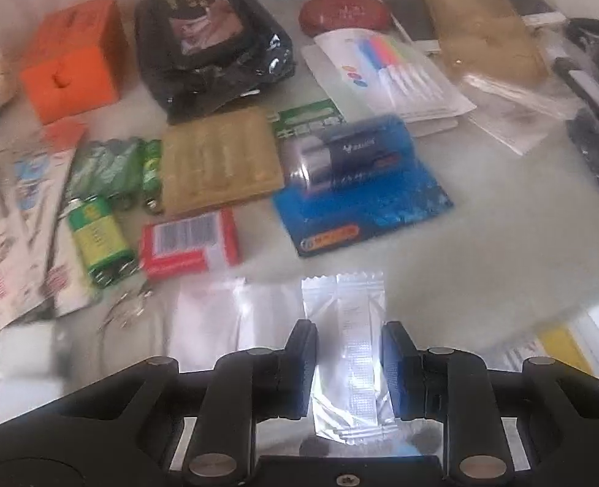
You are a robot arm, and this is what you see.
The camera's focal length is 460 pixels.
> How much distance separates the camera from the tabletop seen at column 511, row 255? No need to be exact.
0.21 metres.
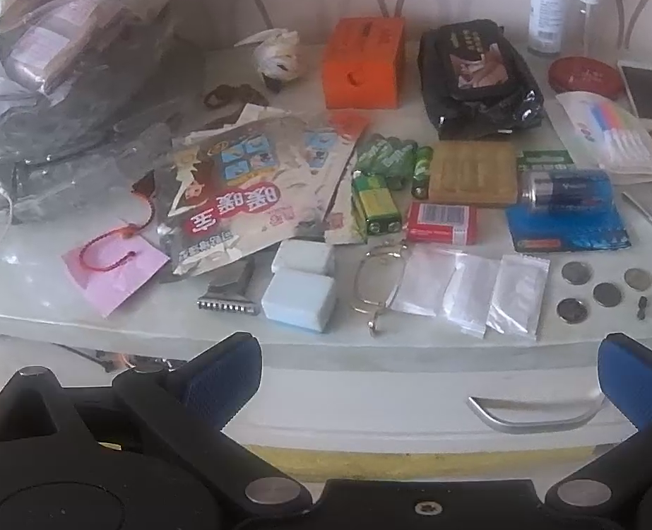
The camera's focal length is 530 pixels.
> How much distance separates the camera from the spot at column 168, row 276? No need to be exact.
0.34 metres.
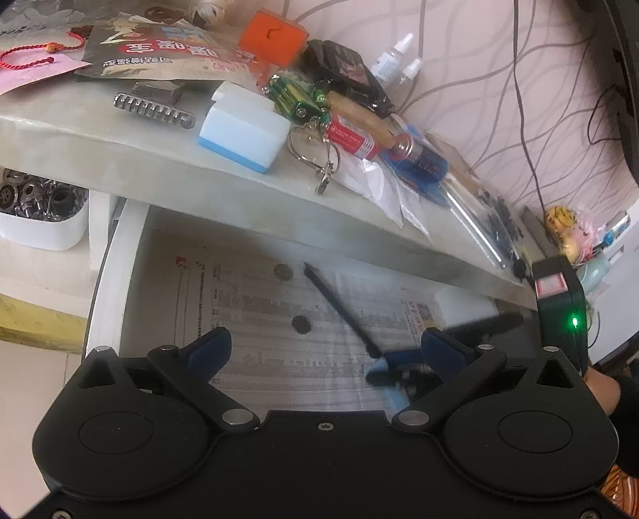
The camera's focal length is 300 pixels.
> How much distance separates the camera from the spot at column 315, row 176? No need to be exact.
0.16 metres.
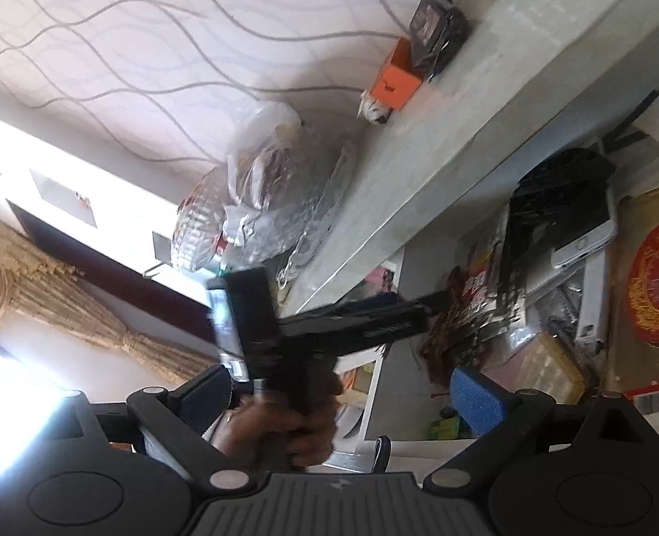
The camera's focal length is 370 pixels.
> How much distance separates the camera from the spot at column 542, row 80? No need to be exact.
0.17 metres.
